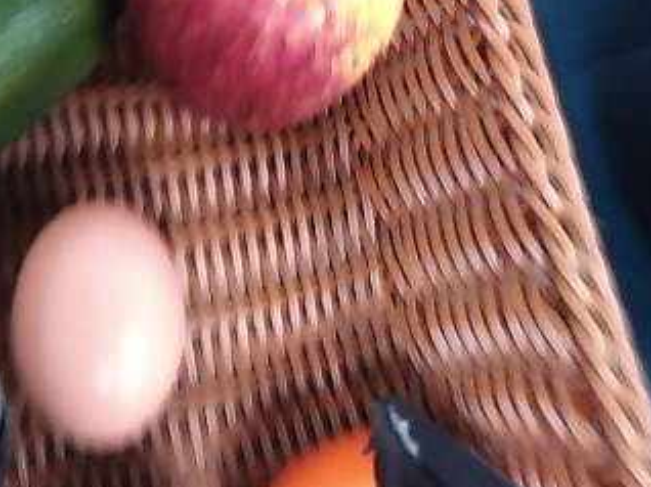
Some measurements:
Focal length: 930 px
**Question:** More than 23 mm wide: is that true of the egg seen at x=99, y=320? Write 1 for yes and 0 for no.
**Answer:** 1

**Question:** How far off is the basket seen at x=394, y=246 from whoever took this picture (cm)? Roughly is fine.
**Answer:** Estimated at 27 cm.

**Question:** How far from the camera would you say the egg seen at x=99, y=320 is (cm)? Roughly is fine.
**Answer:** The depth is 22 cm.

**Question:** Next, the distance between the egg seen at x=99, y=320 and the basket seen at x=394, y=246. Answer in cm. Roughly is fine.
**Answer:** ~9 cm

